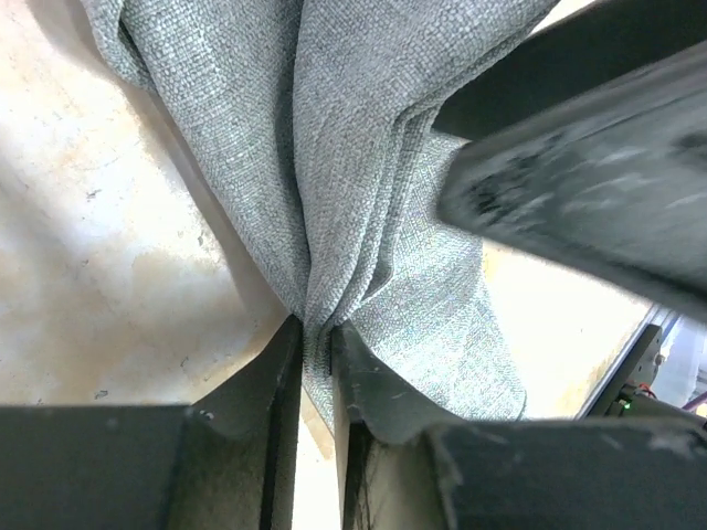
Please determine how far apart the spot at x=676, y=469 and the spot at x=10, y=257 are.
A: 36.2cm B: 11.1cm C: 20.0cm
B
Which one is farther, camera-wise: the spot at x=676, y=469 or the spot at x=465, y=184?
A: the spot at x=676, y=469 B: the spot at x=465, y=184
B
If you measured straight from the spot at x=59, y=260 to the spot at x=465, y=184 with a ruler, what would you get?
A: 6.1cm B: 8.6cm C: 12.1cm
B
In this picture, how far from the camera is the spot at x=59, y=260?
A: 5.5cm B: 9.9cm
B
Is the spot at x=10, y=257 at less than 4.5cm from the camera?
A: Yes B: No
B
How far back from the lens is the spot at x=101, y=384?
A: 19.6cm B: 34.2cm C: 59.4cm D: 11.3cm
D
